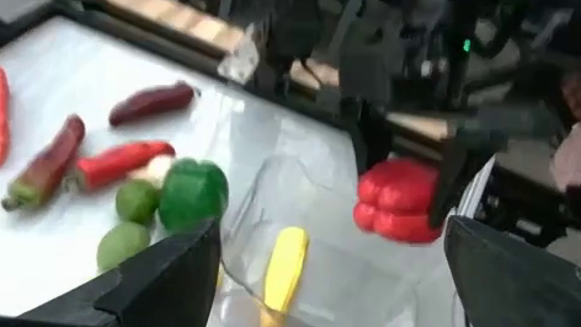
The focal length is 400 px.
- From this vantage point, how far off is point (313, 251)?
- 50.4cm
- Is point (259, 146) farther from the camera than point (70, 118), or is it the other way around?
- point (259, 146)
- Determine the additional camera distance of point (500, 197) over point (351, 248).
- 17.9cm
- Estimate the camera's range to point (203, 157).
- 55.2cm
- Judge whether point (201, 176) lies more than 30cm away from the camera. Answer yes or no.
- yes
